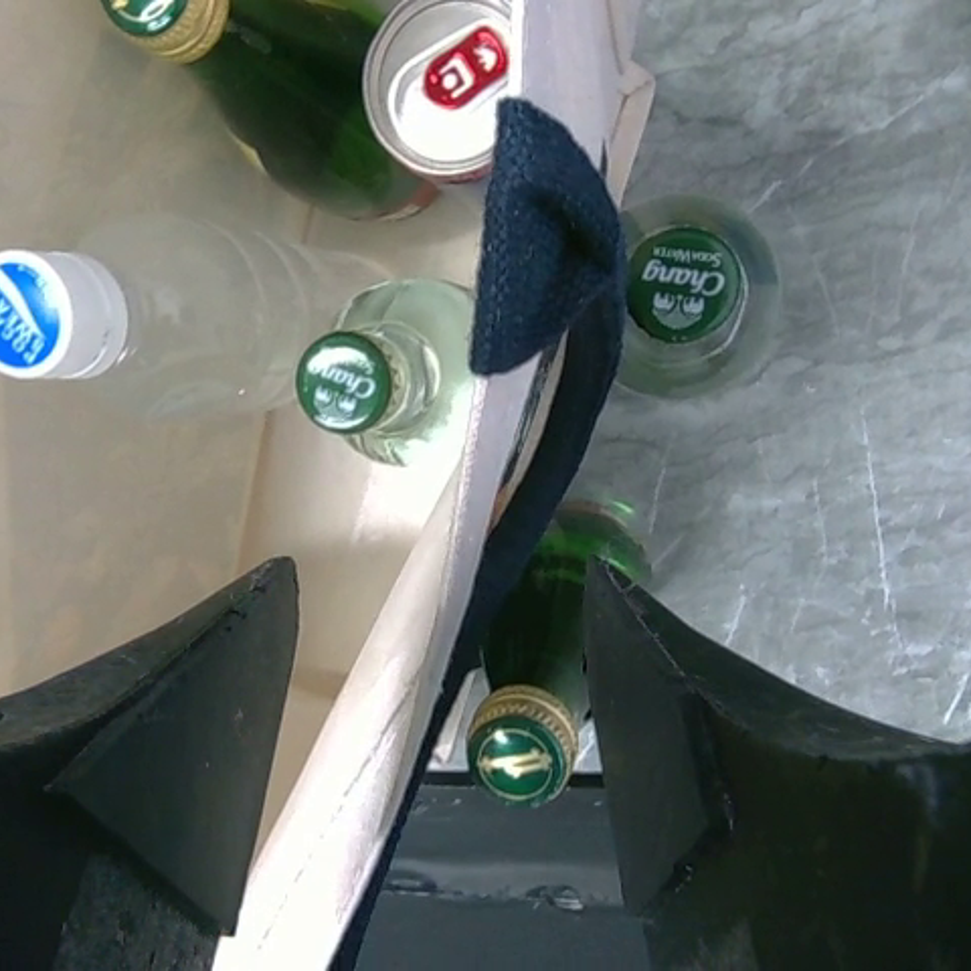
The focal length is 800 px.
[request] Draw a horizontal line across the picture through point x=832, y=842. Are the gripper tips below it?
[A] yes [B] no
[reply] [B] no
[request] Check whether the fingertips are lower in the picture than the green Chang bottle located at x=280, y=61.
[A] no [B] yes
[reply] [B] yes
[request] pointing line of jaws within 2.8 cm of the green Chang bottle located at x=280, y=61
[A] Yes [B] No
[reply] [B] No
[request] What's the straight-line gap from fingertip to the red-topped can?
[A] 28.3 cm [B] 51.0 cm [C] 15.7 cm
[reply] [C] 15.7 cm
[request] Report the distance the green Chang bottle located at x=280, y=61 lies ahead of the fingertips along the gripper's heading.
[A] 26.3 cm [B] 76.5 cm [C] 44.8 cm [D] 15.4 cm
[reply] [D] 15.4 cm
